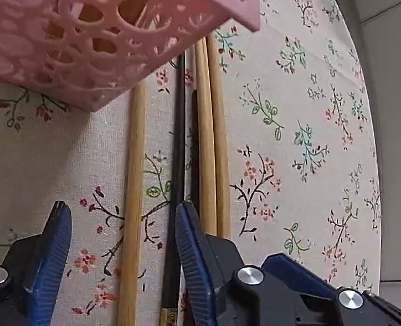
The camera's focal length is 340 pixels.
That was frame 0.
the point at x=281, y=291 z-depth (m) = 0.08
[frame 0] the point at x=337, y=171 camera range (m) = 0.29
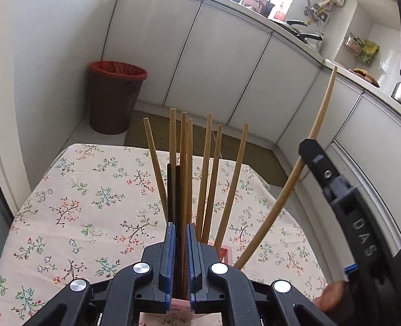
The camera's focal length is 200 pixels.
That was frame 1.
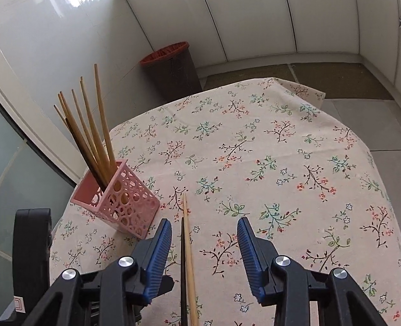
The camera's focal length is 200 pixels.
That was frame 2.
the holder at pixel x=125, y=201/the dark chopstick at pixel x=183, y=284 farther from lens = holder
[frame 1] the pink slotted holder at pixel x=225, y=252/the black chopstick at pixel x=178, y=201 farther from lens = pink slotted holder
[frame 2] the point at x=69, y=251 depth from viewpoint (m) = 0.30
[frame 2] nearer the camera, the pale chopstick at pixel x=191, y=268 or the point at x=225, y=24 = pale chopstick at pixel x=191, y=268
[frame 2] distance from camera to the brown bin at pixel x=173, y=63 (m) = 0.82
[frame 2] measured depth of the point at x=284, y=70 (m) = 0.92
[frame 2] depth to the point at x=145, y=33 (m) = 0.94
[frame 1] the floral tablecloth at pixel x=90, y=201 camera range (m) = 0.29
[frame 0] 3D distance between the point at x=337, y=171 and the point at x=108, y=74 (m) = 0.24
